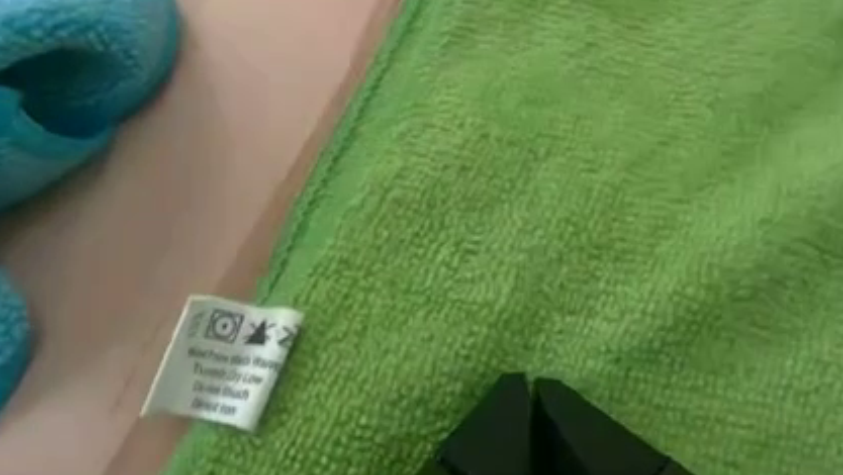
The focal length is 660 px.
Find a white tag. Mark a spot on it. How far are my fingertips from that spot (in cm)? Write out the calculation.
Where the fingertips would meet: at (529, 404), depth: about 11.0 cm
White tag: at (225, 364), depth: about 11.7 cm
Ahead = object depth - fingertip depth = 11.7 - 11.0 = 0.7 cm
Right of the fingertips: about -5.4 cm
Down from the fingertips: about -0.6 cm
Distance = sqrt(ahead^2 + right^2 + down^2) = sqrt(0.7^2 + (-5.4)^2 + (-0.6)^2) = 5.5 cm
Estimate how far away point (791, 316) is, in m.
0.114
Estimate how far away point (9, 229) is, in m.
0.134
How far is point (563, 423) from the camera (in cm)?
8.6
